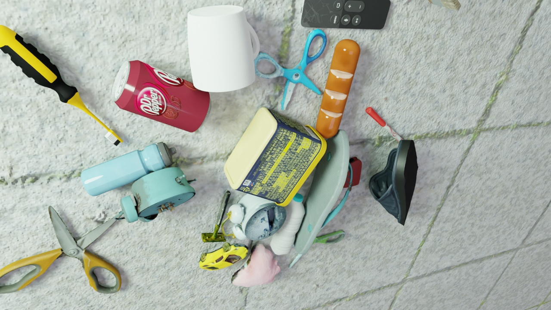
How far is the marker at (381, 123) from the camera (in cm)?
74.1
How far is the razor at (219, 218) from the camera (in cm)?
69.6
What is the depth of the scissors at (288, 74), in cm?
59.2
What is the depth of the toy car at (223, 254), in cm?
73.2
